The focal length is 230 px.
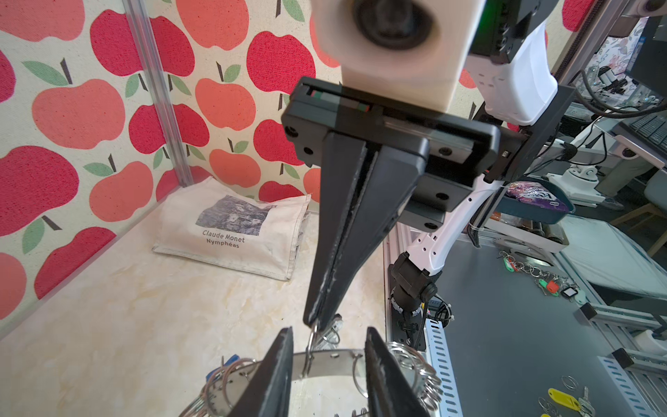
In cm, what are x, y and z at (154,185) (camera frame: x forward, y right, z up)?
(75.2, -56.1, 5.5)

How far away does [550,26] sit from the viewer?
0.487 metres

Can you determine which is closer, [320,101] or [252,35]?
[320,101]

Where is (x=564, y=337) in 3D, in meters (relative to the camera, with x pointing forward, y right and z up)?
(0.539, 0.546, -0.288)

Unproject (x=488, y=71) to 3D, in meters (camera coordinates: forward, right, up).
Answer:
(0.228, 0.157, 0.121)

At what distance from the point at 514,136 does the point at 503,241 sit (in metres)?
0.551

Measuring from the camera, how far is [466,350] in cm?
49.3

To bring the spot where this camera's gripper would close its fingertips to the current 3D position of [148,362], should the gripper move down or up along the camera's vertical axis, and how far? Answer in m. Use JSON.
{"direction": "down", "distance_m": 0.217}

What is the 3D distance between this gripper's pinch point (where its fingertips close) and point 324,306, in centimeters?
1.2

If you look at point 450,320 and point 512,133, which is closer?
point 512,133

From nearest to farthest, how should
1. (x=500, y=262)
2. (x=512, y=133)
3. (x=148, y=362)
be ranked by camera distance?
(x=512, y=133), (x=148, y=362), (x=500, y=262)

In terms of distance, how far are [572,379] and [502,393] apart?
0.550 feet

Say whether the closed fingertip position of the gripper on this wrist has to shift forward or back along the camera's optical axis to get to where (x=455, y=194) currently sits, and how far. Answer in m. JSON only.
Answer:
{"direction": "forward", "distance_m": 0.029}

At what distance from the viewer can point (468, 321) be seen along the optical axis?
543 mm

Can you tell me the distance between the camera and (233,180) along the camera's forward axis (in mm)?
846

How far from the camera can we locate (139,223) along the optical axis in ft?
2.184

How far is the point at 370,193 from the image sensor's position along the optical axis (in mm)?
100

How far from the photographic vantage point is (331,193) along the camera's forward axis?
104mm

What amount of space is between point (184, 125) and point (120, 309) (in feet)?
1.720

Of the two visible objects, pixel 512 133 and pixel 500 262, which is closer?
pixel 512 133

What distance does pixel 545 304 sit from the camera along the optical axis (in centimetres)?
59.9

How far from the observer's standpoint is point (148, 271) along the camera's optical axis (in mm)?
556

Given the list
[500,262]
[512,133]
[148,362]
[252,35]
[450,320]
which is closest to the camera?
[512,133]

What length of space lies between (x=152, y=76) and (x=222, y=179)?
13.25 inches

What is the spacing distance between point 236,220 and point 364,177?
0.546 metres

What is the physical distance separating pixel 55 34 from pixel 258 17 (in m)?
0.405

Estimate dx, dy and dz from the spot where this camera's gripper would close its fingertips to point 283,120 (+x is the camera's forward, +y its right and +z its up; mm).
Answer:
(23, -22, 90)
